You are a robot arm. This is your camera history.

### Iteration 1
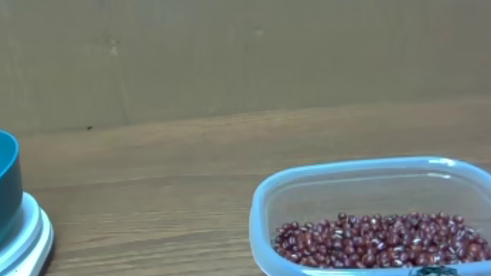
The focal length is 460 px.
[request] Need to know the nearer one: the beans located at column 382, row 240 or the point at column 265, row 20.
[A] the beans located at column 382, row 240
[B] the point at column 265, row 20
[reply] A
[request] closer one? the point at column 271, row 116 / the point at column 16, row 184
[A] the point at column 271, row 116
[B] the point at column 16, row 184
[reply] B

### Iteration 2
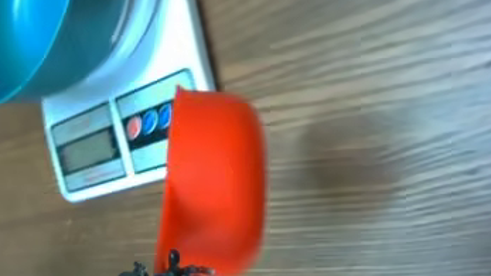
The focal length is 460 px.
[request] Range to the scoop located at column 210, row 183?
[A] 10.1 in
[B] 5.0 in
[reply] B
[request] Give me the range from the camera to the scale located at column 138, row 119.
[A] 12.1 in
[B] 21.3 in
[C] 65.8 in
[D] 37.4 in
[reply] A

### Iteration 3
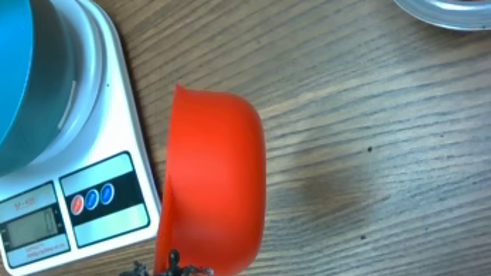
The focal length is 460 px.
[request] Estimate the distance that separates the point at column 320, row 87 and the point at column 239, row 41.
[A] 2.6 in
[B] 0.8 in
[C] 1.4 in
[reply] A
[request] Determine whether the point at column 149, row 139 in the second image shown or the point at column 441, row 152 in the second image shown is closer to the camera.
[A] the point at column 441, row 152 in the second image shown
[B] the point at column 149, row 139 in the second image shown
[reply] A
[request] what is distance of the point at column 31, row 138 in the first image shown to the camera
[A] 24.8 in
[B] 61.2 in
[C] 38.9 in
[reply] A
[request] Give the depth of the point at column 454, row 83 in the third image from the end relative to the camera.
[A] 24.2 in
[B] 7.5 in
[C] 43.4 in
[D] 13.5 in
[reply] A
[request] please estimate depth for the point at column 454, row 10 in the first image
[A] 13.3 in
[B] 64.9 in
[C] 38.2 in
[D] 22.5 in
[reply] D
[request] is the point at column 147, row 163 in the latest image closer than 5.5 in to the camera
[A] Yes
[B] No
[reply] B
